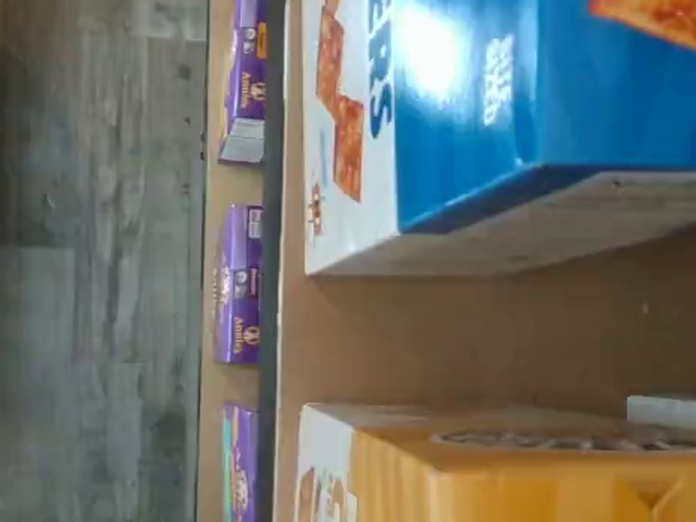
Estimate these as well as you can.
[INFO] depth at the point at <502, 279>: 0.35 m.
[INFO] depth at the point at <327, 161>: 0.28 m.
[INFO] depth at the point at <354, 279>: 0.33 m.
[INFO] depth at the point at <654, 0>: 0.13 m.
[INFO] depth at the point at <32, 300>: 1.00 m.
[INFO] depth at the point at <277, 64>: 0.38 m.
